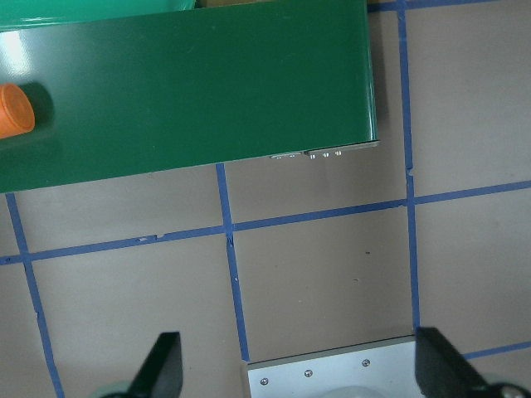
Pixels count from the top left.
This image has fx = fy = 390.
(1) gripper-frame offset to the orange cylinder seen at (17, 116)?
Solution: left 23.8 cm, up 11.1 cm and forward 20.0 cm
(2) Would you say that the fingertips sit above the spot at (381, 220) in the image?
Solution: no
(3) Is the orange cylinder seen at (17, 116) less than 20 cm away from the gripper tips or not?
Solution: no
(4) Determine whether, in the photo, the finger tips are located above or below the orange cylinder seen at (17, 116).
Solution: below
